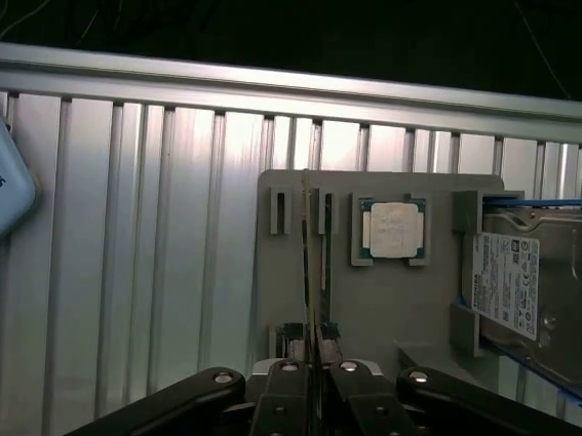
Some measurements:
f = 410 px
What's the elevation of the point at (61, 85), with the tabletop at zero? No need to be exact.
0 cm
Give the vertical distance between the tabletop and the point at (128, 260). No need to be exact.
0 cm
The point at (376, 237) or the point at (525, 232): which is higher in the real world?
The point at (525, 232)
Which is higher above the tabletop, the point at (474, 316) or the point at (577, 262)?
The point at (577, 262)
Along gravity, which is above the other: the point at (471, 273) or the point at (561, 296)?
The point at (561, 296)
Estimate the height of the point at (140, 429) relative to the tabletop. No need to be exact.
25 cm
